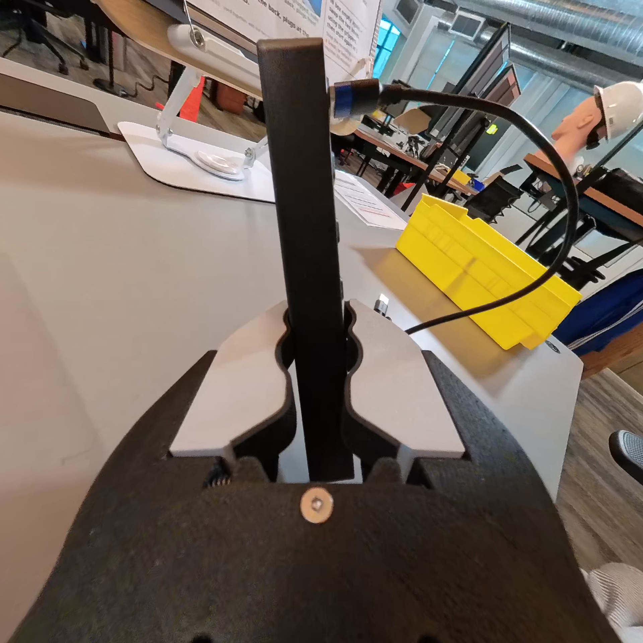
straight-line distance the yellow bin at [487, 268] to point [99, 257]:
47.1 centimetres
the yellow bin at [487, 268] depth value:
41.2 centimetres
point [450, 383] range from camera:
8.1 centimetres
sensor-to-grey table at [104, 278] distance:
19.5 centimetres
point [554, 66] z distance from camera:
471.3 centimetres
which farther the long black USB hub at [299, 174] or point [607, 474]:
point [607, 474]
